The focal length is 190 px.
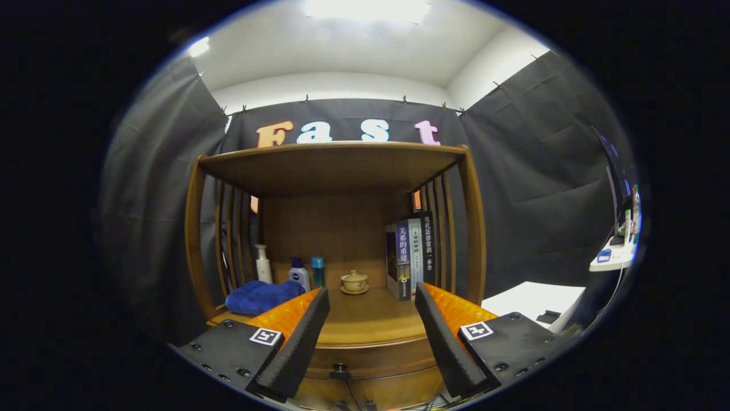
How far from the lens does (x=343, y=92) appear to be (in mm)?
1368

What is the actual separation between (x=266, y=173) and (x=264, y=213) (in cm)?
28.1

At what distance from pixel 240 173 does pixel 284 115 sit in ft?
3.711

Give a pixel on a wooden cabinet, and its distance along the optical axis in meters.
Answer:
[336,170], 0.412 meters

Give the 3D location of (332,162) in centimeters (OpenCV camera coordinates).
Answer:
(-7.7, -11.7, 36.3)

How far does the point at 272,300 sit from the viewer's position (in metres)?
0.331

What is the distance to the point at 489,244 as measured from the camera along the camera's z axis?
106.0cm

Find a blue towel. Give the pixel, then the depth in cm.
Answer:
(259, 297), 34.0 cm

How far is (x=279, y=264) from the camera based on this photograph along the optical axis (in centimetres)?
58.2

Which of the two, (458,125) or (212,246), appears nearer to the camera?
(212,246)

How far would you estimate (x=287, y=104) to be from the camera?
1.151 meters

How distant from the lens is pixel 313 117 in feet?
3.778

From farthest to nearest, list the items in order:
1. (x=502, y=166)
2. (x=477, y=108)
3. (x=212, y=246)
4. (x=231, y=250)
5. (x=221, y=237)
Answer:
1. (x=477, y=108)
2. (x=502, y=166)
3. (x=212, y=246)
4. (x=231, y=250)
5. (x=221, y=237)

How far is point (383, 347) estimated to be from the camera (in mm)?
244

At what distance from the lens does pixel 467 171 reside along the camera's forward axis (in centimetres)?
33.4

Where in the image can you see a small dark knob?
(340, 371)

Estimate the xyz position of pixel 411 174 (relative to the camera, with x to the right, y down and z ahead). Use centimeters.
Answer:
(10.7, -11.3, 46.7)

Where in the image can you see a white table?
(530,299)

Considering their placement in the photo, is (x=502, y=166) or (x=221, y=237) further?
(x=502, y=166)

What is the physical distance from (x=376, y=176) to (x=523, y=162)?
1.069m

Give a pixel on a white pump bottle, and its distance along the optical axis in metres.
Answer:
[263,264], 0.494 metres

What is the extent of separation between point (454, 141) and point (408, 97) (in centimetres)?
73.8

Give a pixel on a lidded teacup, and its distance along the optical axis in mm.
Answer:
(354, 282), 524 mm
